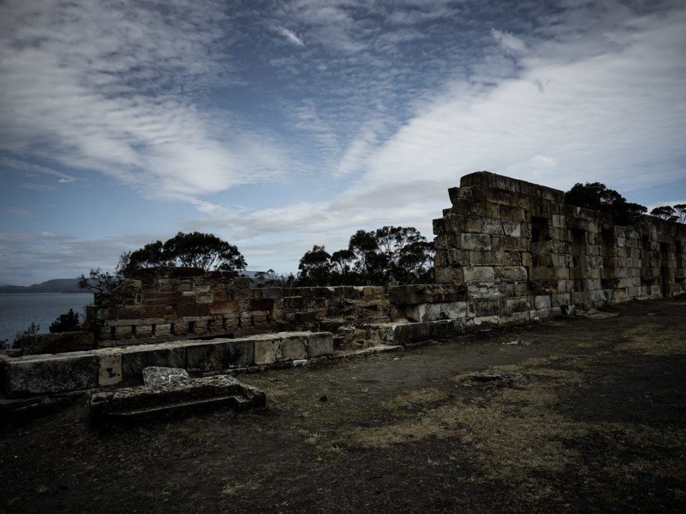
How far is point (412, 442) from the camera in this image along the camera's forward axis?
9.53 feet

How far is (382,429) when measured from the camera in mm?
3184

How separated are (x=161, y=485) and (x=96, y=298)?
31.7ft

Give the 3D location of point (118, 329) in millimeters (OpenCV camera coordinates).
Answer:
(-6068, 1973, 10615)

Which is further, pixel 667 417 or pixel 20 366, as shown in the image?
pixel 20 366

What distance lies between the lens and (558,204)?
424 inches

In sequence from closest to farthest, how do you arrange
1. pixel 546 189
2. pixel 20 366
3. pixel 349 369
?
pixel 20 366, pixel 349 369, pixel 546 189

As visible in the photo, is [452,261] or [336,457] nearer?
[336,457]

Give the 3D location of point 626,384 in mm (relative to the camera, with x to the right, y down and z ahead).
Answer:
(3004, 1359, 4087)

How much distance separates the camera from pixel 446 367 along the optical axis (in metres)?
5.40

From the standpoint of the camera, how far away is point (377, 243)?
92.7ft

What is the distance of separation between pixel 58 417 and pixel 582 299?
12.3 metres

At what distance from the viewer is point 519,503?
2.05 metres

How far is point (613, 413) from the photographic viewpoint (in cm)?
326

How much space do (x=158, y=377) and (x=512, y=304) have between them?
7793 millimetres

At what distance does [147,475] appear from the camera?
2.61 m

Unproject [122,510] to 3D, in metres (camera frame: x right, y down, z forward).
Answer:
(-1.23, 1.42, 2.19)

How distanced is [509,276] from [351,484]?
26.2 ft

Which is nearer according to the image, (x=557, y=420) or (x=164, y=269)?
(x=557, y=420)

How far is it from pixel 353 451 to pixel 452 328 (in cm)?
558

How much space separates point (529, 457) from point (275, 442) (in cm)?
184

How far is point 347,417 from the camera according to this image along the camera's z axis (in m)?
3.53

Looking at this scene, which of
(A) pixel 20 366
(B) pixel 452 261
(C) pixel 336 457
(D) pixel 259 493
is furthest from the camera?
(B) pixel 452 261
